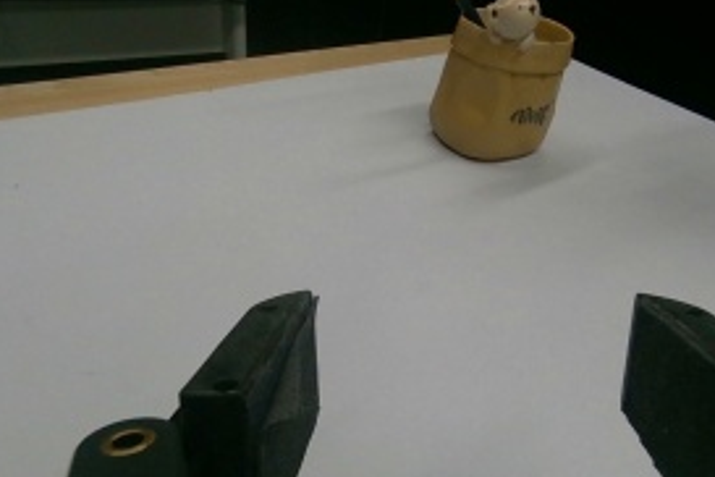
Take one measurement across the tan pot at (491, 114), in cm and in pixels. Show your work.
Actual span ≈ 7.3 cm
Opposite edges: (444, 69), (552, 101)
Span in the image = sqrt((552 - 444)^2 + (101 - 69)^2) = 113 px
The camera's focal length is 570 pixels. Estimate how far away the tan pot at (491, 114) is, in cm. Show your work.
Depth = focal length * actual span / span in the image = 570 * 7.3 / 113 = 36.8 cm
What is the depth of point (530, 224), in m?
0.331
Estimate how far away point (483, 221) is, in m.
0.324
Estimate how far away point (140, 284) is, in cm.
23.8
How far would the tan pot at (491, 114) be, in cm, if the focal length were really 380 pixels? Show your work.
Depth = focal length * actual span / span in the image = 380 * 7.3 / 113 = 24.5 cm
